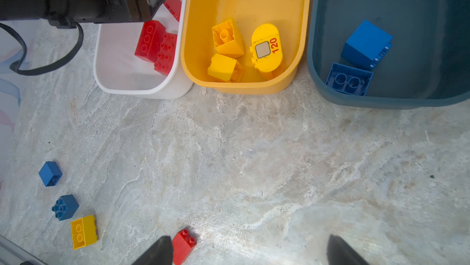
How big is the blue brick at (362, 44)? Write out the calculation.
Physical size ≈ 4.3 cm
Edge pixels: (350, 36), (382, 57)
Size in pixels = √((382 − 350)² + (57 − 36)²) = 38 px
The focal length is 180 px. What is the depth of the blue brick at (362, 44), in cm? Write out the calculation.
Distance from the camera = focal length × physical size ÷ size in pixels = 180 × 4.3 ÷ 38 = 20.4 cm
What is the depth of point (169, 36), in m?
0.312
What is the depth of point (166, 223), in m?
0.311
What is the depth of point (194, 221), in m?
0.296
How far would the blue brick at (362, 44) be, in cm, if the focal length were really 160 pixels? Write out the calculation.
Distance from the camera = focal length × physical size ÷ size in pixels = 160 × 4.3 ÷ 38 = 18.1 cm
